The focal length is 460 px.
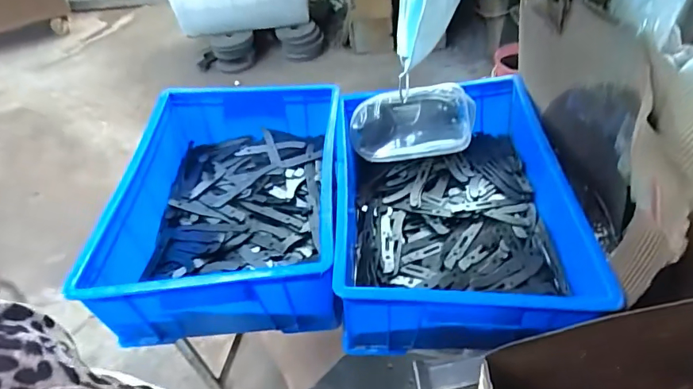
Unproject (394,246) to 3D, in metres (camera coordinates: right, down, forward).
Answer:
(0.067, 0.073, 0.636)

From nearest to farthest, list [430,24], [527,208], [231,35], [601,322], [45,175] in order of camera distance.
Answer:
[601,322]
[430,24]
[527,208]
[45,175]
[231,35]

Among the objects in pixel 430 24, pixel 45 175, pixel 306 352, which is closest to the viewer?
pixel 430 24

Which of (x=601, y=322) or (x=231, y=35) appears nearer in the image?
(x=601, y=322)

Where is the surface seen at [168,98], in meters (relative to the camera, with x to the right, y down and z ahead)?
(-0.291, -0.159, 0.761)

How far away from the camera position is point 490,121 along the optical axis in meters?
0.776

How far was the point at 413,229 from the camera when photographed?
0.665 meters

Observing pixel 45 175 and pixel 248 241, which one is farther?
pixel 45 175

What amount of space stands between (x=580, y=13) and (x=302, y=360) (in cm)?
91.2

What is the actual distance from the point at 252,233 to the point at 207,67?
1787mm

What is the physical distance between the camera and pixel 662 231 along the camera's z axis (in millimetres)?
404

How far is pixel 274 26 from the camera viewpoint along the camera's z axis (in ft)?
7.055

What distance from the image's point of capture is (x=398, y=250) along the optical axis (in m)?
0.632

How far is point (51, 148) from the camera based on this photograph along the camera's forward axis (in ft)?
6.569

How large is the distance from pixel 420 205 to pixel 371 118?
0.169 metres

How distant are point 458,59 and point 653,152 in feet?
5.982

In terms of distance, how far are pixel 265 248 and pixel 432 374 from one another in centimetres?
28.9

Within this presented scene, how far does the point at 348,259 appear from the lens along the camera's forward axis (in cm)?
62.0

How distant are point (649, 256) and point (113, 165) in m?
1.794

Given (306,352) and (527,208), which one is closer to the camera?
(527,208)

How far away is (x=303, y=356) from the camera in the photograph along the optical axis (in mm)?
1086

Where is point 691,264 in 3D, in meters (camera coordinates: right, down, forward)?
(0.350, 0.071, 0.446)

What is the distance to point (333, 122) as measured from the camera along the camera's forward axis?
69.3cm
